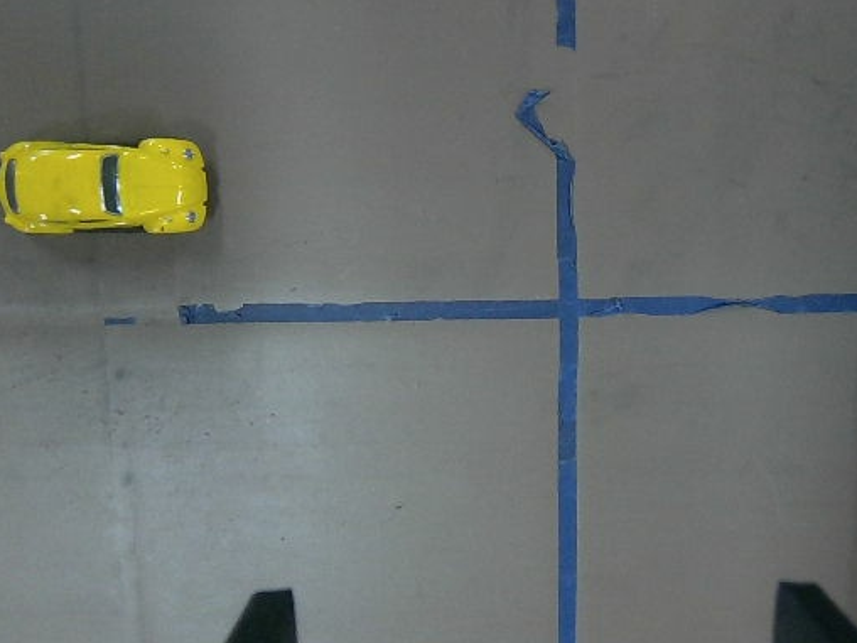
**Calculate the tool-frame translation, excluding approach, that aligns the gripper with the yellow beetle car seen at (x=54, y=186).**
21.5 centimeters left, 10.3 centimeters up

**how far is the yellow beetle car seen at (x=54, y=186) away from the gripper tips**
~32.9 centimeters

